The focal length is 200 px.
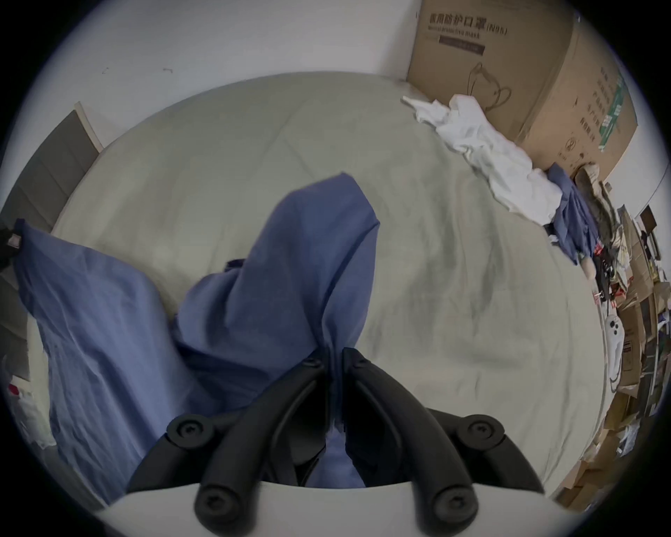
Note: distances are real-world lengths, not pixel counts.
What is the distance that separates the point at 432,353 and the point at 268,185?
0.669 feet

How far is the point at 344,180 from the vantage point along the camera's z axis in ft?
0.590

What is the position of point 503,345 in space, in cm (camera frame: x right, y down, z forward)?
(14.4, 6.6, 12.3)

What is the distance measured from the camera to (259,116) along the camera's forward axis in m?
0.255

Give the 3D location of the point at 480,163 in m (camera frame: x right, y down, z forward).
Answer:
(0.216, -0.157, 0.216)

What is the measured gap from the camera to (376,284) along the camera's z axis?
0.141 meters

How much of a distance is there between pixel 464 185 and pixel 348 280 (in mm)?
203

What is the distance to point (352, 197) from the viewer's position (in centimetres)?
16.7

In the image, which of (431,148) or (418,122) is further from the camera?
(418,122)

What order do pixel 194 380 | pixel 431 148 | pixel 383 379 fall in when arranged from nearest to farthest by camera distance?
pixel 383 379, pixel 194 380, pixel 431 148

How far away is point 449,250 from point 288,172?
0.572 ft

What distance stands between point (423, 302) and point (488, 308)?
0.223ft

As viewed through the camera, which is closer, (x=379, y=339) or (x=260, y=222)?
(x=379, y=339)

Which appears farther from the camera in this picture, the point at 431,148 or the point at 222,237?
the point at 431,148

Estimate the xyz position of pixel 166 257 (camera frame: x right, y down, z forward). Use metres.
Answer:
(-0.155, -0.011, 0.140)

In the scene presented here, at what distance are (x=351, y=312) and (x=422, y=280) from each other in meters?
0.062

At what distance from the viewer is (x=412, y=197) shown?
0.596 ft

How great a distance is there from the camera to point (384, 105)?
0.997ft

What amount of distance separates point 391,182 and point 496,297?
153 mm

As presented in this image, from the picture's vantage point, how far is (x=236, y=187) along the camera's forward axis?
17.7cm

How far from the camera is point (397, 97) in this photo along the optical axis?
0.344m

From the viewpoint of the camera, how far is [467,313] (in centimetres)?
13.4

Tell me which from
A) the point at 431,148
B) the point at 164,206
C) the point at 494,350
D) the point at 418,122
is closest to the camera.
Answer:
the point at 494,350
